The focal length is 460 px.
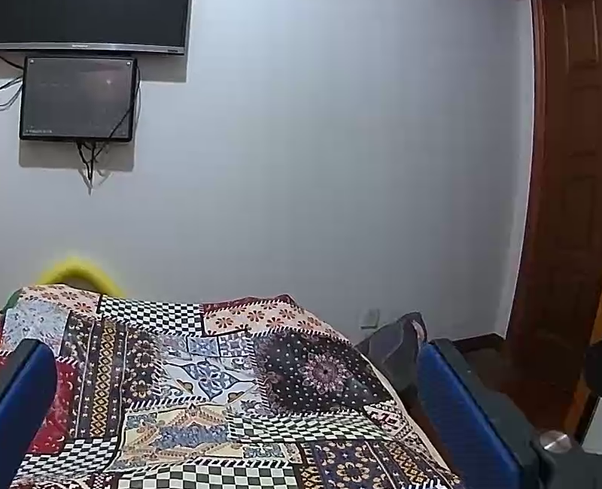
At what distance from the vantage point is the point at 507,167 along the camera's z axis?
7.155ft

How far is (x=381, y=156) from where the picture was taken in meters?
1.891

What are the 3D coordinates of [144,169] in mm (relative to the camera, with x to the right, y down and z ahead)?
(-549, -263, 1547)

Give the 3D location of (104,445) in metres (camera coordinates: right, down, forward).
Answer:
(-0.288, 0.313, 0.611)

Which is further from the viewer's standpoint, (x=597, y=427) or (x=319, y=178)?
(x=319, y=178)

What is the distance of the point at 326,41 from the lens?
1.699m

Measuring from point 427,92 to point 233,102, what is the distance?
34.56 inches

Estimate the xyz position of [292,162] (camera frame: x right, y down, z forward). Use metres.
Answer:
(-0.031, -0.314, 1.750)

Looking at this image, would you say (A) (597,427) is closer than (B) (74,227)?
Yes

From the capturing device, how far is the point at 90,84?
134.5 cm

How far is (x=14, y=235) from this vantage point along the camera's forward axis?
1412 millimetres

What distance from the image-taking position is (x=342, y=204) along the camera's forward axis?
6.124ft

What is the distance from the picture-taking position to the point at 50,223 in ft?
4.776

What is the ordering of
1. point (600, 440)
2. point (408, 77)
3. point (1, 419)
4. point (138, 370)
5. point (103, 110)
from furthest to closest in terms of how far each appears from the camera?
point (408, 77)
point (103, 110)
point (600, 440)
point (138, 370)
point (1, 419)

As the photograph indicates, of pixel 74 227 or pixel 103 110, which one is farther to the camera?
pixel 74 227

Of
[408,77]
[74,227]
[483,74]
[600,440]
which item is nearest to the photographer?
[600,440]

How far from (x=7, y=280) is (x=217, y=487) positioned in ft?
4.506

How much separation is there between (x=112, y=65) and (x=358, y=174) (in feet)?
3.414

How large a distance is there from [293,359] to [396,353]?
36.52 inches

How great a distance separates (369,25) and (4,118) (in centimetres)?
146.8

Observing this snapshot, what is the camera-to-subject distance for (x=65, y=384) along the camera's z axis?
2.292 feet

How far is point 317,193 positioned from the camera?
5.959 feet

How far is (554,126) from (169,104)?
5.808ft
